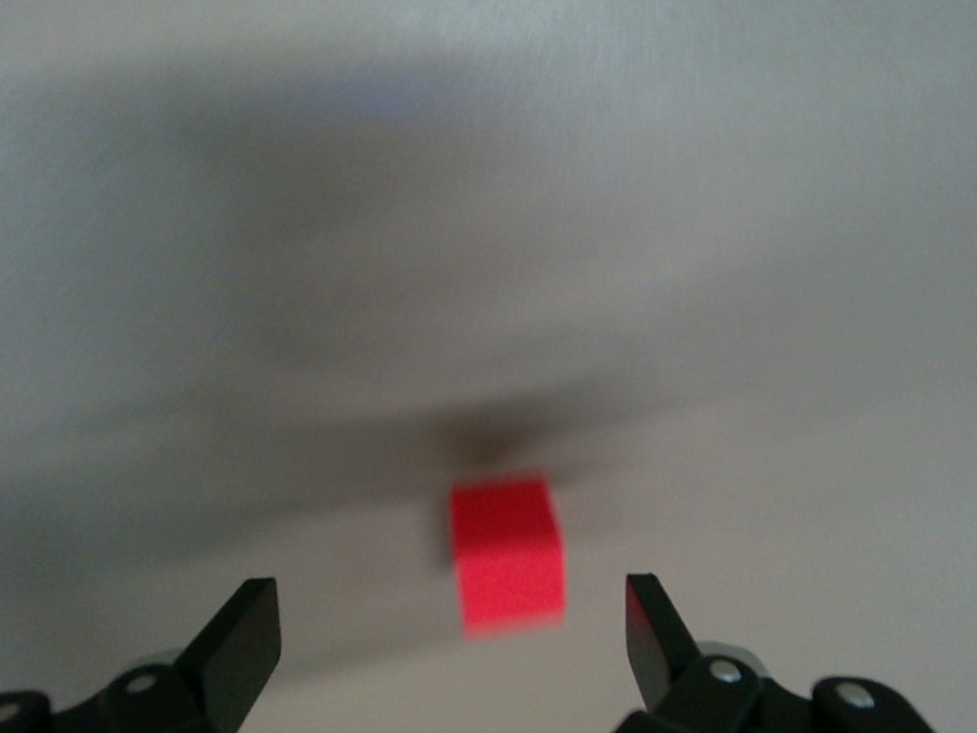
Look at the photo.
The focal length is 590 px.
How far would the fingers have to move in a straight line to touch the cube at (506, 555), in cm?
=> approximately 1.7 cm
